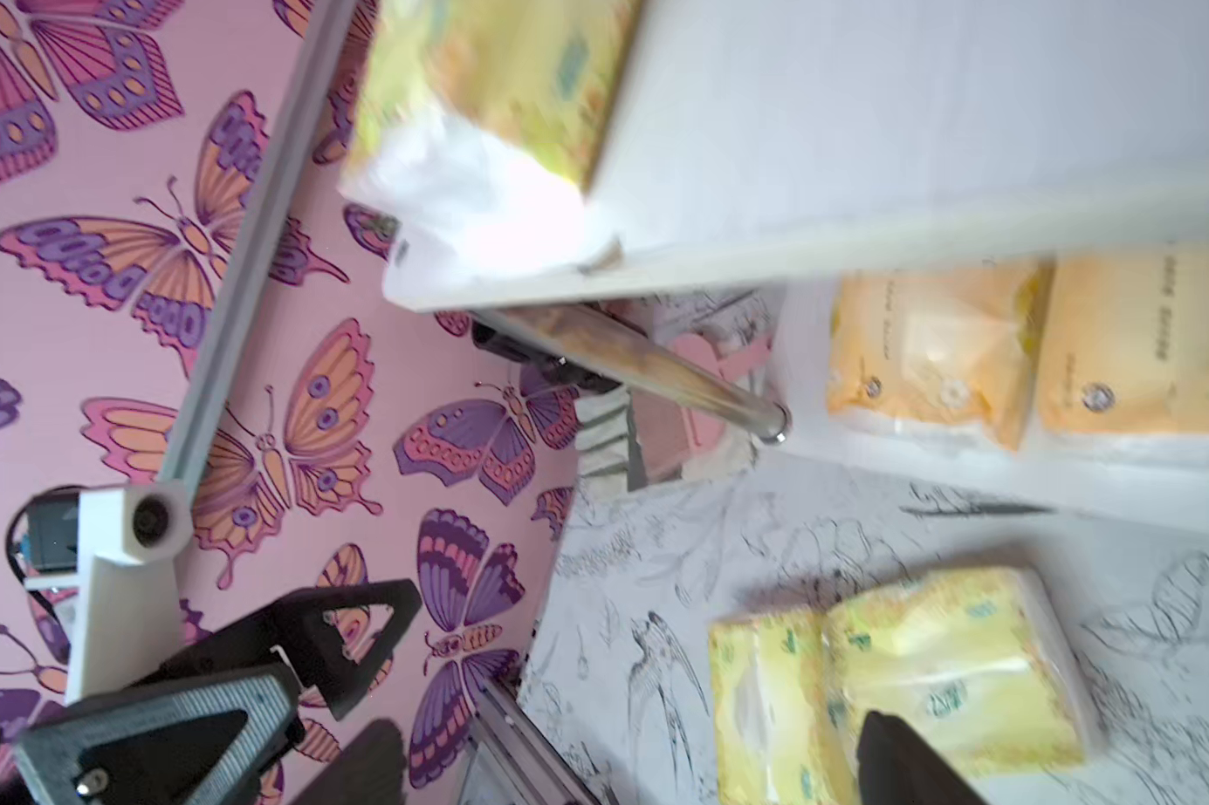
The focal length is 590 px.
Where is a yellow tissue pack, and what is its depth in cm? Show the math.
Pixel: (935, 336)
Endpoints: (831, 327), (1035, 357)
Span in pixels = √((1035 - 831)² + (357 - 327)²) = 206 px
Physical span ≈ 11.2 cm
Depth = focal length × physical span / span in pixels = 590 × 11.2 / 206 = 32.1 cm
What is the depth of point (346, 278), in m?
0.614
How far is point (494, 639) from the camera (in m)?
0.769
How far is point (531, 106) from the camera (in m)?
0.132
